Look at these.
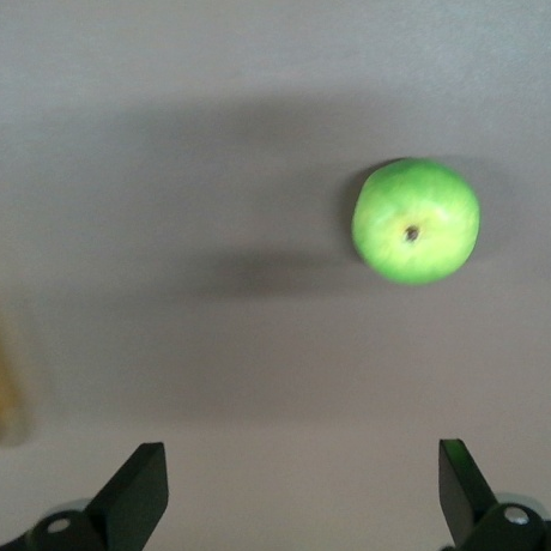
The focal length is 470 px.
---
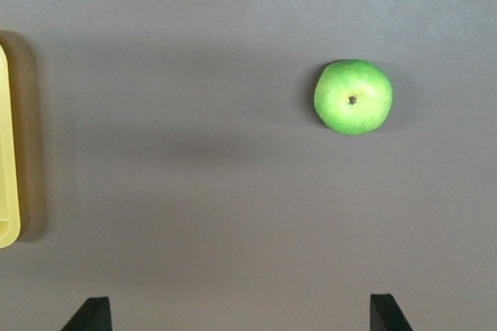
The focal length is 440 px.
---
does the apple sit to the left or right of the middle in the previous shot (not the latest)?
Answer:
Right
